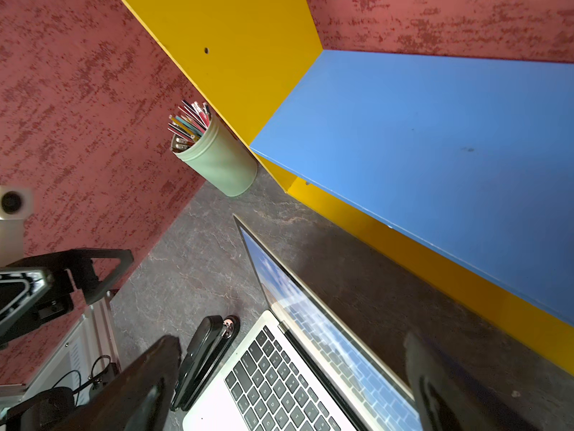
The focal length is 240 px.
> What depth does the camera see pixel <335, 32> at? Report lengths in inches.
Pixel <335, 32> sits about 18 inches away.
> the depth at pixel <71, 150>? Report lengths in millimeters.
The depth is 499 millimeters.
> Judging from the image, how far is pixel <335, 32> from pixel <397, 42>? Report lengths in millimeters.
Estimated: 123 millimeters.
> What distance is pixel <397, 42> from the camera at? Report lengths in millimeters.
About 384 millimeters from the camera.
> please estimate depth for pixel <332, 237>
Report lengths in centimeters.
Estimated at 41 centimeters.
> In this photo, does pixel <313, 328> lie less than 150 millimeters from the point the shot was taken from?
no
